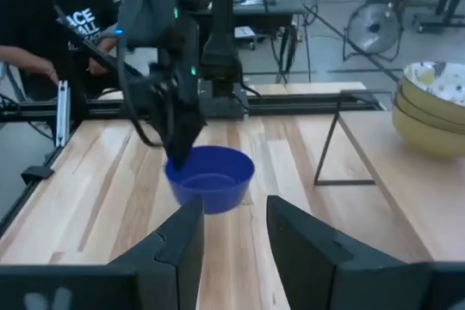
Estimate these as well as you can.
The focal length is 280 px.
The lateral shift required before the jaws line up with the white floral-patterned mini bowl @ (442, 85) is twenty-six centimetres to the right.
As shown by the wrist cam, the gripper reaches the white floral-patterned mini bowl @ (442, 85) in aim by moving up.
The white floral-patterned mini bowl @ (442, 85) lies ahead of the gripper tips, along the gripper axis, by twenty-four centimetres.
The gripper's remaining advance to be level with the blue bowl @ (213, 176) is twenty-nine centimetres.
